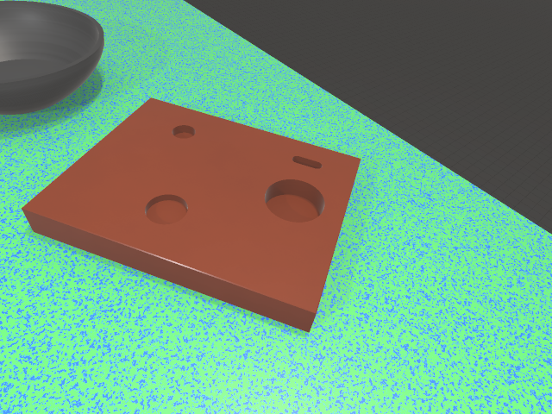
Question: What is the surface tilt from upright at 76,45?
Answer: 41 deg.

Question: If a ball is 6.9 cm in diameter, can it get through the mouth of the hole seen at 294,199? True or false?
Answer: False.

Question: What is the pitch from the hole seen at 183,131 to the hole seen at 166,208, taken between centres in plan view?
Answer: 7.8 cm.

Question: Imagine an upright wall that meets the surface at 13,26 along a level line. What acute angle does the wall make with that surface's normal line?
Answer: 56 deg.

